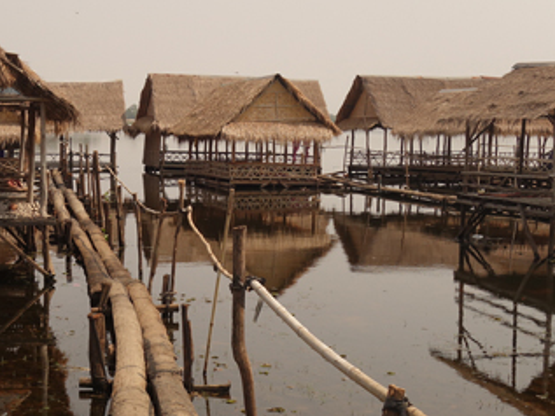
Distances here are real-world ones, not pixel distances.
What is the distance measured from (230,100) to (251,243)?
37.5 feet

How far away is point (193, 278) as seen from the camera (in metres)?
16.2

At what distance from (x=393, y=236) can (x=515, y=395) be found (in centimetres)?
1392

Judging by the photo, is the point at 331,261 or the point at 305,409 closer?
the point at 305,409

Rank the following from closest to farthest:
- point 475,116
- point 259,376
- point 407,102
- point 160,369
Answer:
1. point 160,369
2. point 259,376
3. point 475,116
4. point 407,102

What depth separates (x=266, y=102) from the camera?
30.9 meters

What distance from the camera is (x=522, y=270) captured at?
1781cm

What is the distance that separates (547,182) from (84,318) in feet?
44.3

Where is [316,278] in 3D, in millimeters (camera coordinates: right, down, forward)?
(701, 1358, 16572)

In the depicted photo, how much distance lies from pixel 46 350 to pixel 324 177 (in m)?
23.5

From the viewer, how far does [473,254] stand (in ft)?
64.8

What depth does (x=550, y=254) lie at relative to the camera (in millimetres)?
16345

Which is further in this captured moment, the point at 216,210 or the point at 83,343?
the point at 216,210

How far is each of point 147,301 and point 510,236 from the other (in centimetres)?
1506

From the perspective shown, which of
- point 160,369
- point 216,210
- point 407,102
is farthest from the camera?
point 407,102

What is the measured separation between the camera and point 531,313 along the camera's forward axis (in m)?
13.6

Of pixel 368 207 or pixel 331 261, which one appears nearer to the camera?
pixel 331 261

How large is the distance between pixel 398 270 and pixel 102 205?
8.19 m

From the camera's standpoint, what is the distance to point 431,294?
15.2 meters

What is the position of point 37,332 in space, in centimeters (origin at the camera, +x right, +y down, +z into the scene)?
(-324, 169, 1135)

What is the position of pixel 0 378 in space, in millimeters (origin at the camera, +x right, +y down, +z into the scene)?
(-3063, 1891, 9252)

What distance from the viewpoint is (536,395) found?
9.46 meters

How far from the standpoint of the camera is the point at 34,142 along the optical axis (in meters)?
15.6
